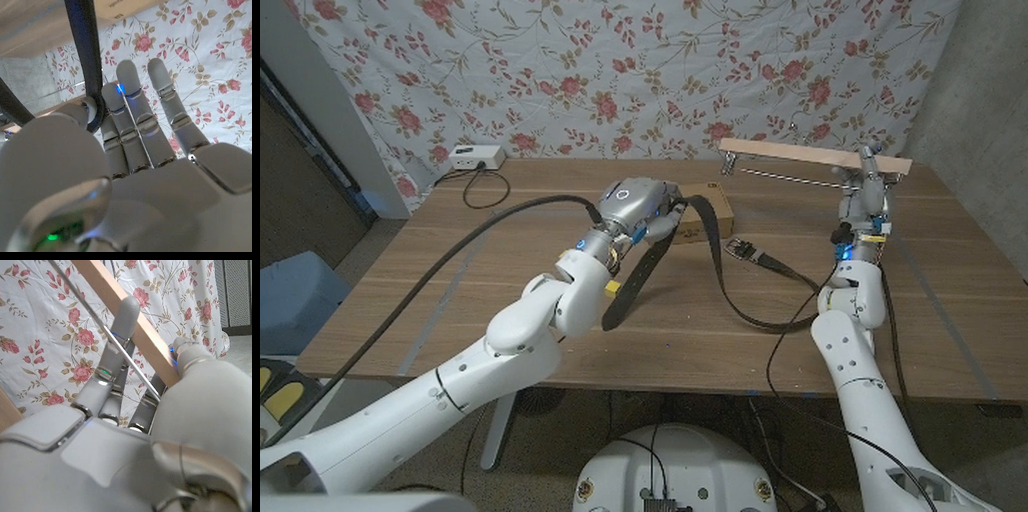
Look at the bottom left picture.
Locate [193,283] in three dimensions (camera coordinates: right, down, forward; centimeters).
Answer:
(27.9, -38.8, 62.4)

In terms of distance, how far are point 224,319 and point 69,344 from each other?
1.49 m

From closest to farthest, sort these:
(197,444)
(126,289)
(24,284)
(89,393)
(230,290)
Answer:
1. (197,444)
2. (89,393)
3. (24,284)
4. (126,289)
5. (230,290)

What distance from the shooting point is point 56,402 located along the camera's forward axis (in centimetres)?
53.6

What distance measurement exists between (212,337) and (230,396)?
2.582 ft

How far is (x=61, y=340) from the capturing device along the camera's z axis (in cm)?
50.0

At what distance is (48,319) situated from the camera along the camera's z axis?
477 millimetres

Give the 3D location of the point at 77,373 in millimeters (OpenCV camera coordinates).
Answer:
(-158, -37, 540)

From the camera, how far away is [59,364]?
1.685ft

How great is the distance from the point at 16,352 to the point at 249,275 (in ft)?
4.96

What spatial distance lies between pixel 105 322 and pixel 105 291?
16.56 inches

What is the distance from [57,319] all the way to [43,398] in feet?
0.74

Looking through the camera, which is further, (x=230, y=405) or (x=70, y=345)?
(x=70, y=345)

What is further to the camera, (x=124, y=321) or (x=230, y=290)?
(x=230, y=290)

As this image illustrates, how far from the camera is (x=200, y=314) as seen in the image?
26.04 inches

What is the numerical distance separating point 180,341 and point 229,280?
5.158 feet

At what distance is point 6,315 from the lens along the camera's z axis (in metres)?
0.44

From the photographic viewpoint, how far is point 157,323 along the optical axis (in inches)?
23.63

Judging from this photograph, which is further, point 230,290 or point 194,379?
point 230,290

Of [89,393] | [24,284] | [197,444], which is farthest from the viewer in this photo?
[24,284]

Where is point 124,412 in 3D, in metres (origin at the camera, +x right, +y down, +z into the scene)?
(-0.004, 0.102, 0.634)

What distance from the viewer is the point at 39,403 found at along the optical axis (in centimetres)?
52.0

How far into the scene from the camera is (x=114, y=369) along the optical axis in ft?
0.37
